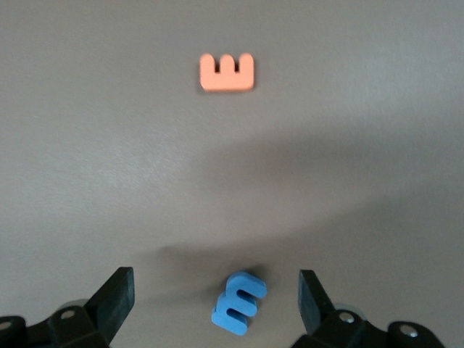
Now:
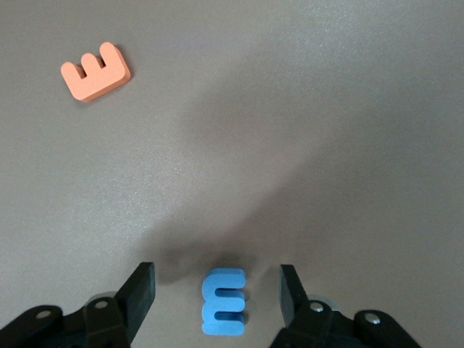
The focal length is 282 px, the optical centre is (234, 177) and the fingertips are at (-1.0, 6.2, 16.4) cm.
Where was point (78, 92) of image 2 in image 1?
[205, 81]
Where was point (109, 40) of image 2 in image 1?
[250, 51]
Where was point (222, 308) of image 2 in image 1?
[236, 307]
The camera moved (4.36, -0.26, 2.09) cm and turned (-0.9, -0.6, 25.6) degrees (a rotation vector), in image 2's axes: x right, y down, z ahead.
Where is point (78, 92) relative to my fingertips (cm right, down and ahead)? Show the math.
Match in image 1: (205, 81)
Lens distortion: small
Corrected for the turn = (205, 81) rotated by (0.9, 0.6, -25.6) degrees = (168, 98)
Parallax in x = 168 - 78 = 90 px
Pixels from centre = 168 - 234 = -66 px
Depth = (focal length * move right - pixels from centre * move ahead) / parallax = (282 * 4.36 - (-66) * 2.09) / 90 = (1229.52 - (-137.94)) / 90 = 1367.46 / 90 = 15.2 cm
Right of the camera = (x - centre x) * depth / focal length = (78 - 234) * 15.2 / 282 = -8.4 cm
Down from the camera = (y - centre y) * depth / focal length = (92 - 177) * 15.2 / 282 = -4.6 cm
Offset = (right, down, depth) - fingertips = (-8.4, -4.6, 15.2) - (-1.0, 6.2, 16.4) = (-7.4, -10.8, -1.2) cm
Would the fingertips close on that exact spot? no
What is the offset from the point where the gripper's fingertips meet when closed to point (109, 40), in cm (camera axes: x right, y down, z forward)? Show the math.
Match in image 1: (250, 51)
Lens distortion: small
Corrected for the turn = (250, 51) rotated by (0.9, 0.6, -25.6) degrees = (196, 51)
Parallax in x = 196 - 109 = 87 px
Pixels from centre = 196 - 234 = -38 px
Depth = (focal length * move right - pixels from centre * move ahead) / parallax = (282 * 4.36 - (-38) * 2.09) / 87 = (1229.52 - (-79.42)) / 87 = 1308.94 / 87 = 15.0 cm
Right of the camera = (x - centre x) * depth / focal length = (109 - 234) * 15.0 / 282 = -6.6 cm
Down from the camera = (y - centre y) * depth / focal length = (40 - 177) * 15.0 / 282 = -7.3 cm
Offset = (right, down, depth) - fingertips = (-6.6, -7.3, 15.0) - (-1.0, 6.2, 16.4) = (-5.6, -13.5, -1.4) cm
Would the fingertips close on that exact spot? no
